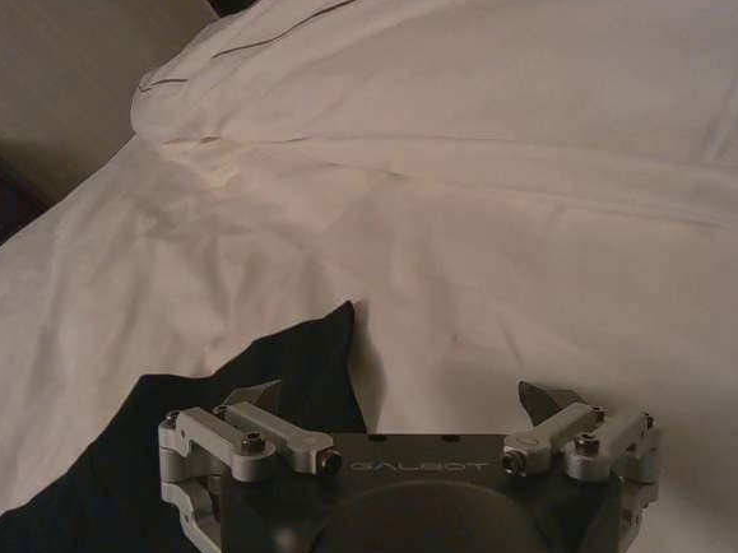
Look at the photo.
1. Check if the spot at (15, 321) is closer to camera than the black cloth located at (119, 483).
nope
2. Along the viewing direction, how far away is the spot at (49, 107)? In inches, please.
111.8
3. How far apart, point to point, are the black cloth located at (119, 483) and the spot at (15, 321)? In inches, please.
21.2
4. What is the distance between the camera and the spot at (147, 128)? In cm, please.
118.0
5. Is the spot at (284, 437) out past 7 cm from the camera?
yep
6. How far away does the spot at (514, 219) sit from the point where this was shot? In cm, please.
28.2
